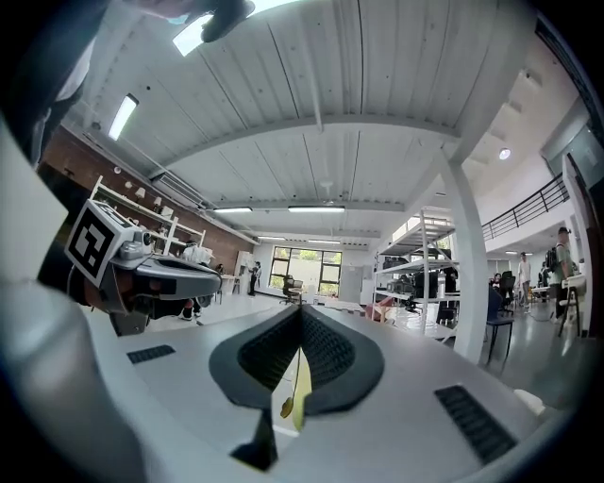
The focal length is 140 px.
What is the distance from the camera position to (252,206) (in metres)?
3.54

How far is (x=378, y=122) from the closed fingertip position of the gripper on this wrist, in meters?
1.81

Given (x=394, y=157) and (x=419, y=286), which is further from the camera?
(x=394, y=157)

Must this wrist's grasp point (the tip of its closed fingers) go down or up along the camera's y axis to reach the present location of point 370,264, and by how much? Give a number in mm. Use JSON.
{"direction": "down", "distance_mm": 1017}

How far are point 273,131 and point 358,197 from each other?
2.15 m

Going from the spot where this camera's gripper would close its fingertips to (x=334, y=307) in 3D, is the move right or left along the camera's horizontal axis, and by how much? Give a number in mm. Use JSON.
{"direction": "right", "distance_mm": 481}

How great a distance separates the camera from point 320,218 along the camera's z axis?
4140mm

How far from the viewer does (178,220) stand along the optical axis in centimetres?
344.5

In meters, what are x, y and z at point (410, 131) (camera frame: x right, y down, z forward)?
(1.133, -1.146, 1.093)

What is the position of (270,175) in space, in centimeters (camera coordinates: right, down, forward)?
(-63.9, -120.5, 256.2)

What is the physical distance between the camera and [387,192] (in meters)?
2.55

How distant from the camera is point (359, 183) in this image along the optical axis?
244.3 cm

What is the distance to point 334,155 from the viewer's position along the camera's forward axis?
1.92 meters

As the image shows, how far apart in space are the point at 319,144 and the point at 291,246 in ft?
13.87

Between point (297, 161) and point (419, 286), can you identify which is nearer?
point (419, 286)

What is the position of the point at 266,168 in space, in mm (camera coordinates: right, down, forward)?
(-667, -1266, 2366)

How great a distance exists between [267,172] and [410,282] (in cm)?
307.6

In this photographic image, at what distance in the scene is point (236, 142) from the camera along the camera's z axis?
1.60 m

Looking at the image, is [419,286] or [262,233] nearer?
[419,286]

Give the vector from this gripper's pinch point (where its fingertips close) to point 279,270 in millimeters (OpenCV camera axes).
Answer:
(-936, 1188, 5381)

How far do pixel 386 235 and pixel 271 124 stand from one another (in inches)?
163.13

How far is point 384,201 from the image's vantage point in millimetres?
2828

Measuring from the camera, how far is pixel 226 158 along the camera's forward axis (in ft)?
6.95

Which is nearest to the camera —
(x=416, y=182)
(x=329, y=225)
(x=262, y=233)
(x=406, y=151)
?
(x=406, y=151)

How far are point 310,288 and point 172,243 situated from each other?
15.449ft

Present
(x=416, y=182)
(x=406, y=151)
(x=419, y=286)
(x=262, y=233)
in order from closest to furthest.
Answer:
1. (x=419, y=286)
2. (x=406, y=151)
3. (x=416, y=182)
4. (x=262, y=233)

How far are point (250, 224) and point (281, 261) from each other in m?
1.89
